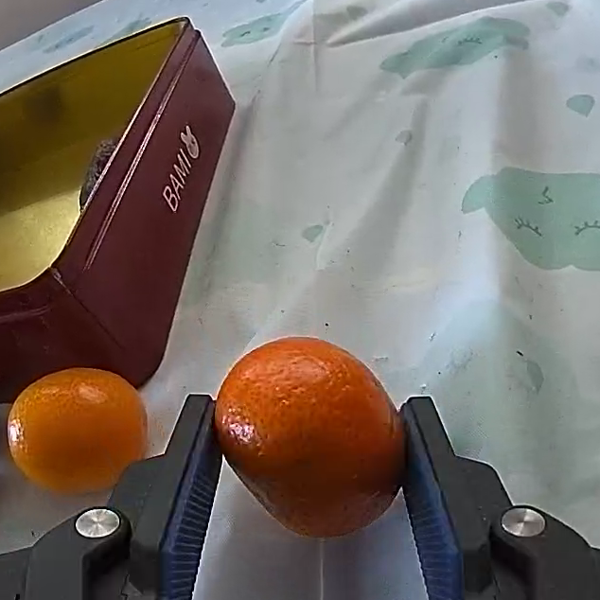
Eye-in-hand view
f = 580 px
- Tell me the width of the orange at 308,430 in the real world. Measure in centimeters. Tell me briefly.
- The orange at 308,430 has a width of 3 centimeters.
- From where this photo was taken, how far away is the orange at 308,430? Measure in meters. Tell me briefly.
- The estimated depth of the orange at 308,430 from the camera is 0.10 meters.
